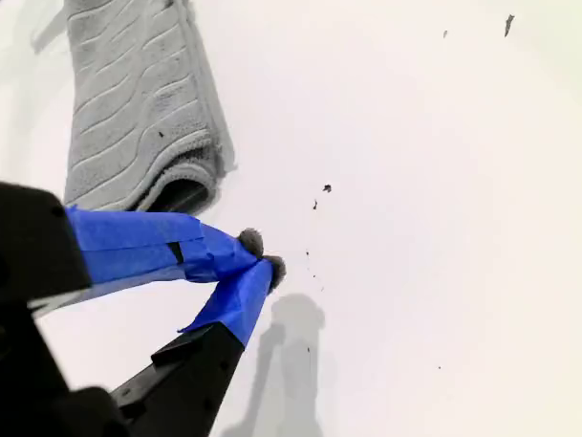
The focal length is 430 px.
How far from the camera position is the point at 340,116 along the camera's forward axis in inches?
7.10

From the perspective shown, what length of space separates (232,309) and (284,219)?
0.07 metres

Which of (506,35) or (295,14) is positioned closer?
(506,35)

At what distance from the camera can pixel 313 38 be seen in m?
0.20

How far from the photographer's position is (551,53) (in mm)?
143

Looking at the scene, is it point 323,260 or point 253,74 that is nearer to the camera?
point 323,260

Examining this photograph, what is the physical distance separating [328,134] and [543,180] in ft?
0.27

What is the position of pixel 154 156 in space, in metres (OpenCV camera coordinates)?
(-0.066, -0.030, 0.210)

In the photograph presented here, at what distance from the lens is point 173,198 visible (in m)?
0.21

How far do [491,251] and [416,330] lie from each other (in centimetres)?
3.4

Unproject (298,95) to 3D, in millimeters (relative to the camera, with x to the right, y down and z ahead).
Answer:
(3, -56, 196)

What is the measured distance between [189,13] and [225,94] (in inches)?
2.99

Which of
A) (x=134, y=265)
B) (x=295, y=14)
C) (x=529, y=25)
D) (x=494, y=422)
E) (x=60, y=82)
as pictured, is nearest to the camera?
(x=134, y=265)

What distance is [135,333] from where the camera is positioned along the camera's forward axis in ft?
0.65

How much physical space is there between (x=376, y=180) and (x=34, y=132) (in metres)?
0.28

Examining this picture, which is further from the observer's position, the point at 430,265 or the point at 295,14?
the point at 295,14

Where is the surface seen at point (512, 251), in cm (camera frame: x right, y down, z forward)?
(6.7, 1.0, 13.0)

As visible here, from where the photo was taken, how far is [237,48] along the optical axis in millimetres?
229

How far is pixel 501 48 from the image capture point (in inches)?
6.04

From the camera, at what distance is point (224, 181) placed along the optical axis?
0.663 ft

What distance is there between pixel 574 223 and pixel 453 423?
0.07 metres

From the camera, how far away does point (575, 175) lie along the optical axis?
12.8 centimetres

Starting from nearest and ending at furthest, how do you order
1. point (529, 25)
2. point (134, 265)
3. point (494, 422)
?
1. point (134, 265)
2. point (494, 422)
3. point (529, 25)
